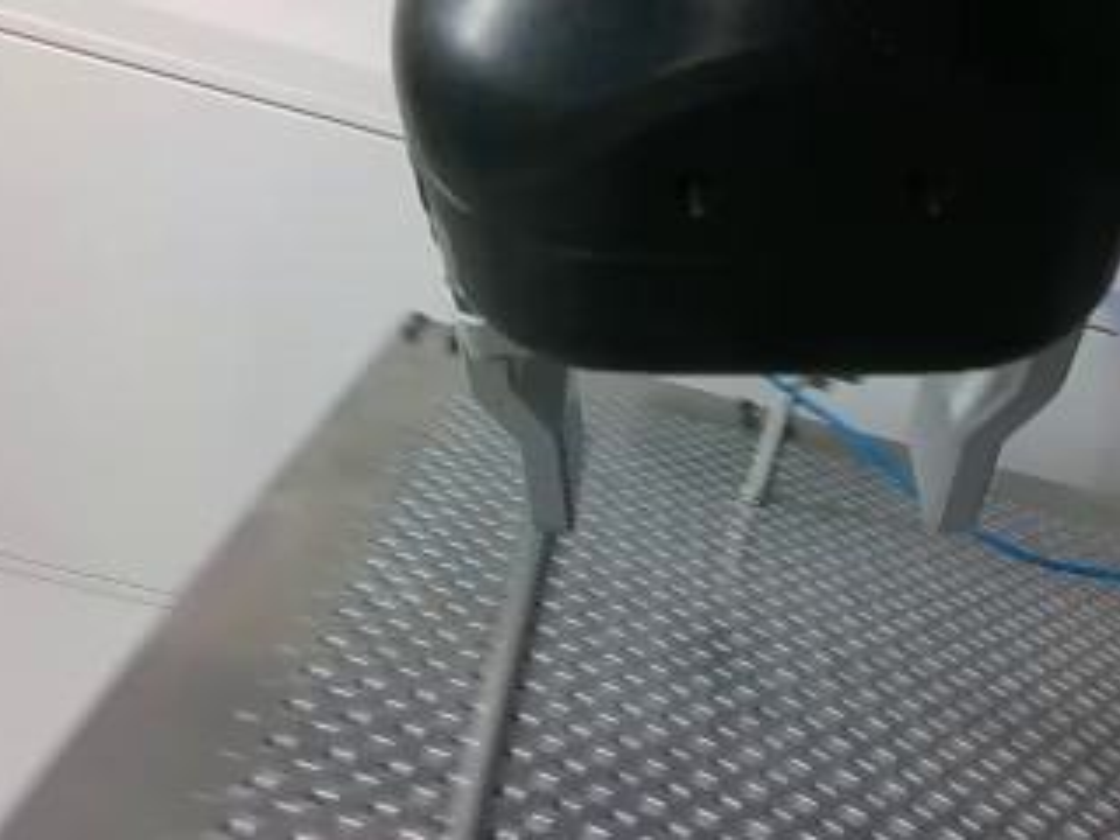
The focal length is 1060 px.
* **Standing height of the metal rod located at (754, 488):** 6 cm
